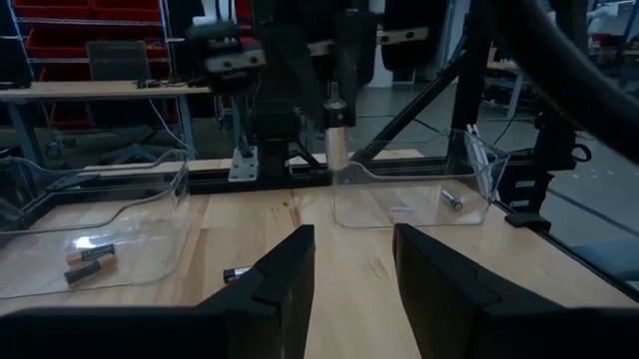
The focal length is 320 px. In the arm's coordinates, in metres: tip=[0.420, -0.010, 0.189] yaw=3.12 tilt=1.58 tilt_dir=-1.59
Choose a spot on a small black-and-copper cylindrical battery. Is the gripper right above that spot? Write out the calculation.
Small black-and-copper cylindrical battery: pixel (98, 264)
Spot straight below the gripper: below the picture
Gap right in the picture ≈ -0.271 m
Gap up in the picture ≈ 0.221 m
Picture right, in the arm's axes = (cos(yaw), sin(yaw)) = (cos(3.12), sin(3.12)) = (-1.000, 0.022)
Picture up, in the arm's axes = (-sin(yaw), cos(yaw)) = (-0.022, -1.000)
Move = gap right × picture right + gap up × picture up = -0.271 × (-1.000, 0.022) + 0.221 × (-0.022, -1.000) = (0.266, -0.227) m
Goal = tip + move = (0.420, -0.010) + (0.266, -0.227) = (0.686, -0.237) m
Distance to move = √(0.266² + (-0.227)²) = 0.350 m
Lined up (within 0.02 m)? 0.350 ≥ 0.02, so no
